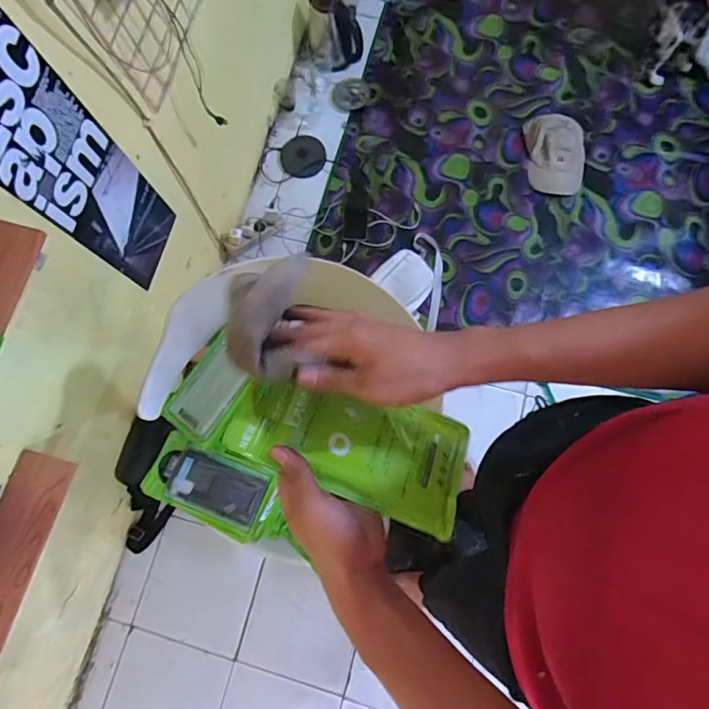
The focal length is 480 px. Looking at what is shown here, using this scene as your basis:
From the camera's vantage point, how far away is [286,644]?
1296mm

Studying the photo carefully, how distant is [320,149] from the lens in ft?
5.061

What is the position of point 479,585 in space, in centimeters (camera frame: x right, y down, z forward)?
(17.5, 32.3, 67.5)

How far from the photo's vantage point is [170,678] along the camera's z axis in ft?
4.158

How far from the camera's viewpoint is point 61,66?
0.741m

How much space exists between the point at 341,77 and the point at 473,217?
25.30 inches

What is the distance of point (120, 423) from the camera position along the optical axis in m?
1.151

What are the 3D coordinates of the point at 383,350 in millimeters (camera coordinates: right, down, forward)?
(22, -3, 360)

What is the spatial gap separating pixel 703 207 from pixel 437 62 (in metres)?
0.967

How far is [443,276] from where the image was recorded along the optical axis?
1.461 metres

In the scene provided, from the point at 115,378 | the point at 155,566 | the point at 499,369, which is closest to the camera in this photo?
the point at 499,369

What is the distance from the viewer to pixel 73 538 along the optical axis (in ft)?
3.583

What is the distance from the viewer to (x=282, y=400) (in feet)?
1.355

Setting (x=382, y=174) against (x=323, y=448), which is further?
(x=382, y=174)

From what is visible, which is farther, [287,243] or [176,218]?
[287,243]

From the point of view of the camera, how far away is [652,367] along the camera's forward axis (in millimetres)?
352

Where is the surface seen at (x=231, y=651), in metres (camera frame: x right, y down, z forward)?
(-0.324, 0.780, 1.270)

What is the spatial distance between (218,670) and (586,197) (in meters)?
1.716

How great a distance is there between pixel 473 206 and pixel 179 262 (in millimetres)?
896

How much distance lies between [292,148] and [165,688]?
1597mm

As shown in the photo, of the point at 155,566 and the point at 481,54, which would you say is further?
the point at 481,54

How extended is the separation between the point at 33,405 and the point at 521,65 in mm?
1744

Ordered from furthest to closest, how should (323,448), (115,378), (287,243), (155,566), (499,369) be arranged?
(287,243) > (155,566) > (115,378) > (323,448) > (499,369)
